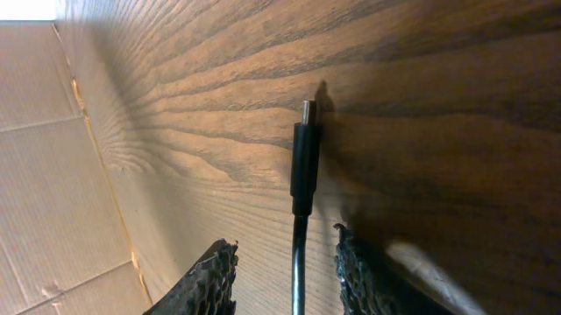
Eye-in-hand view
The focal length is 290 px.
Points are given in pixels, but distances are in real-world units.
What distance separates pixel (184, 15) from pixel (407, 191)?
Somewhere around 131 millimeters.
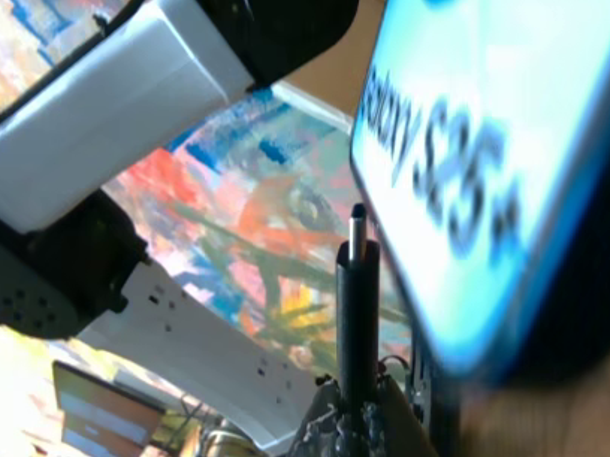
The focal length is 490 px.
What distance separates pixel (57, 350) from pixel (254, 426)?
Somewhere around 1457 millimeters.
